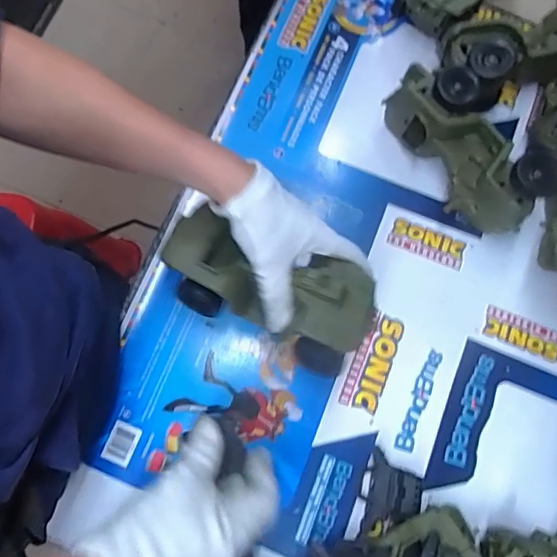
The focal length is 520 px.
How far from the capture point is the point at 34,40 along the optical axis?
34.0 cm

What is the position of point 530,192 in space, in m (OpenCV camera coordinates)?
(0.235, -0.081, 0.494)

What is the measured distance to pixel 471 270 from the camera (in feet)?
1.78

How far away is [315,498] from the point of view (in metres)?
0.49

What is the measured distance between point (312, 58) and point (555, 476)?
495 mm

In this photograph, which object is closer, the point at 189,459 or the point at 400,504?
the point at 189,459

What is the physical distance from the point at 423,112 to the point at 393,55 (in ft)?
0.45

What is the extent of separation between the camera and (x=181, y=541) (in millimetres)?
339

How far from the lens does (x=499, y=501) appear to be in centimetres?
49.8

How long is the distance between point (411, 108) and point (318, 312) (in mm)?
240

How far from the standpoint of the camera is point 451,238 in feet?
1.79

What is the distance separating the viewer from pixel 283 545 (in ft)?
1.58

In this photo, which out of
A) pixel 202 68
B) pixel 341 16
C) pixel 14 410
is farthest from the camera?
pixel 202 68

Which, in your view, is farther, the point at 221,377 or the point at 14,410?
the point at 221,377

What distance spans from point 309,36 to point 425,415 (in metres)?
0.43

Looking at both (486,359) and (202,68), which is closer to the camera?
(486,359)

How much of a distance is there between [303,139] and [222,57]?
0.96 m

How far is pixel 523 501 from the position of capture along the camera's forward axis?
49.9 centimetres

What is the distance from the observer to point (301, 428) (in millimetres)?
503

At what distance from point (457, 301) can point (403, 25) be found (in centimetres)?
32.6

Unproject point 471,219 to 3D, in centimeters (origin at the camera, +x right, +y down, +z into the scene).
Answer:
(19.5, -6.1, 53.3)

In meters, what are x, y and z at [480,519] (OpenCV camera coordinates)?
(0.183, 0.218, 0.493)

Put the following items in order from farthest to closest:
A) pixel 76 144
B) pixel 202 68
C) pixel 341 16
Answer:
pixel 202 68 → pixel 341 16 → pixel 76 144
